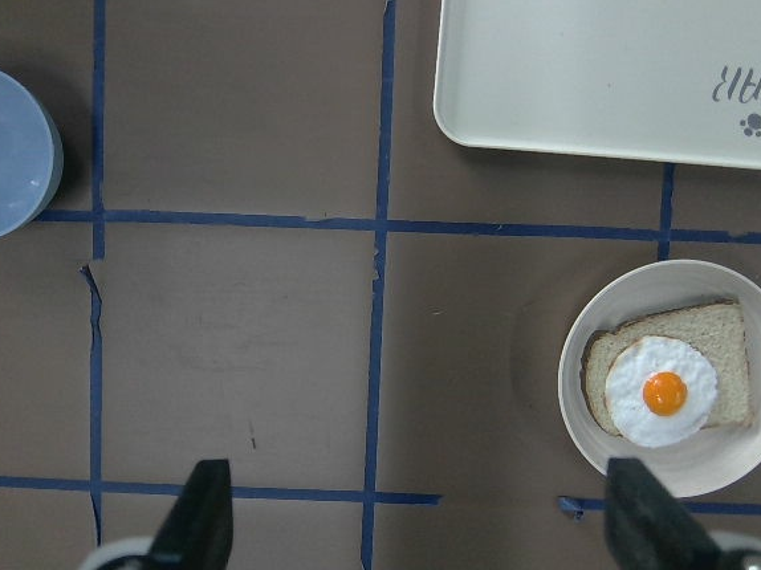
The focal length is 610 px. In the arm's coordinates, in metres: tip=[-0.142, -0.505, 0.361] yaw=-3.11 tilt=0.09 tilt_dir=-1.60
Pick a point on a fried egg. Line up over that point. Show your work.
Fried egg: pixel (660, 391)
Spot straight below the gripper: (381, 310)
Error right in the image ≈ 0.224 m
Error up in the image ≈ -0.067 m
Image right, in the arm's axes = (cos(yaw), sin(yaw)) = (cos(-3.11), sin(-3.11)) = (-1.000, -0.032)
Image up, in the arm's axes = (-sin(yaw), cos(yaw)) = (0.032, -1.000)
Move = error right × image right + error up × image up = 0.224 × (-1.000, -0.032) + (-0.067) × (0.032, -1.000) = (-0.226, 0.060) m
New position = tip + move = (-0.142, -0.505) + (-0.226, 0.060) = (-0.368, -0.445) m
Length of the move = √((-0.226)² + 0.060²) = 0.234 m
Already lined up (within 0.02 m)? 0.234 ≥ 0.02, so no
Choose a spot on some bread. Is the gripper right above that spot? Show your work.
Bread: pixel (711, 328)
Spot straight below the gripper: (381, 310)
Error right in the image ≈ 0.271 m
Error up in the image ≈ -0.019 m
Image right, in the arm's axes = (cos(yaw), sin(yaw)) = (cos(-3.11), sin(-3.11)) = (-1.000, -0.032)
Image up, in the arm's axes = (-sin(yaw), cos(yaw)) = (0.032, -1.000)
Move = error right × image right + error up × image up = 0.271 × (-1.000, -0.032) + (-0.019) × (0.032, -1.000) = (-0.272, 0.010) m
New position = tip + move = (-0.142, -0.505) + (-0.272, 0.010) = (-0.414, -0.495) m
Length of the move = √((-0.272)² + 0.010²) = 0.272 m
Lined up (within 0.02 m)? 0.272 ≥ 0.02, so no
